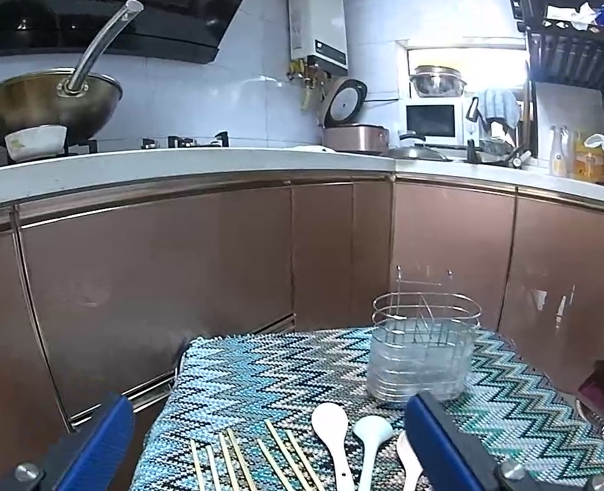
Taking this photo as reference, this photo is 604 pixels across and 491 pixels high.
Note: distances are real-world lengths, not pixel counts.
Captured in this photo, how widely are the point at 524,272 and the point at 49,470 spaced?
1267mm

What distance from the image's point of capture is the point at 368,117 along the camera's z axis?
6.024 feet

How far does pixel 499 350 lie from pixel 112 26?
2.698ft

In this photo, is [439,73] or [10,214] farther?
[439,73]

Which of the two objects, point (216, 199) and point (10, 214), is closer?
point (10, 214)

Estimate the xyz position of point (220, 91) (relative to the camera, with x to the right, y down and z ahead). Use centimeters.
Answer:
(-29.9, -60.9, 129.5)

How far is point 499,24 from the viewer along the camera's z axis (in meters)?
1.349

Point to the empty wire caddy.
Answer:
(421,353)

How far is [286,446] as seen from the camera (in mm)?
370

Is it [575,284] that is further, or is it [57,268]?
[575,284]

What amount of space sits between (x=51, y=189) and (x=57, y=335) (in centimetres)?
20.1

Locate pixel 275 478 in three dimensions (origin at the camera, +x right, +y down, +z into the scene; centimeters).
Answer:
(-2.4, 24.1, 31.8)

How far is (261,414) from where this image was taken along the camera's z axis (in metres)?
0.427

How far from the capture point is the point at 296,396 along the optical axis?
46.6cm

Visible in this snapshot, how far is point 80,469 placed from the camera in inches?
2.57

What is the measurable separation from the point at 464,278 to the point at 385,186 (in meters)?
0.418

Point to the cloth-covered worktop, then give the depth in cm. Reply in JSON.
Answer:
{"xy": [540, 427], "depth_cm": 36.2}

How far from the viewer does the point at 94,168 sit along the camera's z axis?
426 millimetres

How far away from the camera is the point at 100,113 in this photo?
61.3cm
